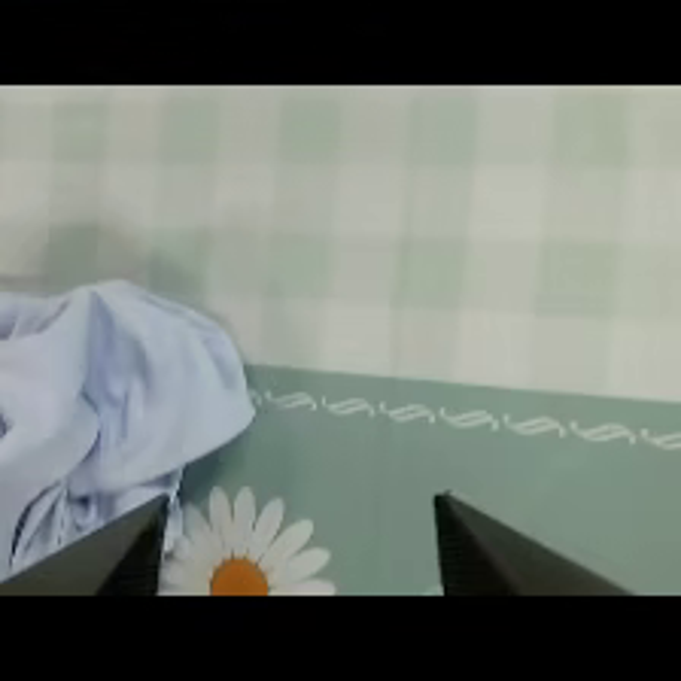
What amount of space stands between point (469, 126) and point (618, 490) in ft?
0.726

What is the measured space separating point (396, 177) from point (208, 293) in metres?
0.137

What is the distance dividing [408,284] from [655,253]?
0.132 meters

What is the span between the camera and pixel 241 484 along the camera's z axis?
0.436 metres

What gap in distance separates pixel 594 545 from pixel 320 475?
157 mm

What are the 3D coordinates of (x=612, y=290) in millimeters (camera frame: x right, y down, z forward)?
(174, -48, 382)

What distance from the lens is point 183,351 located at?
42.7 centimetres

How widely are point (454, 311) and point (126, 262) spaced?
21.6 cm

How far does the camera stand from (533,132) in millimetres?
395

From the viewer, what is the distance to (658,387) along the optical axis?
374mm

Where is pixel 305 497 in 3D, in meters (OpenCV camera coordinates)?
(0.006, 0.073, 0.426)

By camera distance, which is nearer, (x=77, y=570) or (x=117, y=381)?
(x=77, y=570)

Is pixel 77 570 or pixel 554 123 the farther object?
pixel 554 123

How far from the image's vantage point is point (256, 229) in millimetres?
440

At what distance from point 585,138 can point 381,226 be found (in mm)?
121

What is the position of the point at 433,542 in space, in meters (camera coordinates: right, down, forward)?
(0.080, 0.095, 0.403)

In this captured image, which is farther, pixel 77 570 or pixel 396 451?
pixel 396 451

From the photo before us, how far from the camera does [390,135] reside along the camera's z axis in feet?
1.366

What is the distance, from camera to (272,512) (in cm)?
43.0

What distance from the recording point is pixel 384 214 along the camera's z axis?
1.371 feet

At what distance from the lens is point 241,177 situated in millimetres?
442
